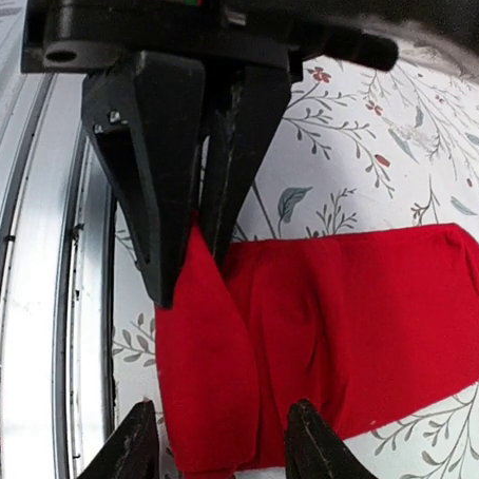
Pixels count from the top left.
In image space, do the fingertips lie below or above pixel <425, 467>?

above

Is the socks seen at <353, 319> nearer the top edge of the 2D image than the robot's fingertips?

yes

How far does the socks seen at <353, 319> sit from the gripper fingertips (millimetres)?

approximately 72 mm

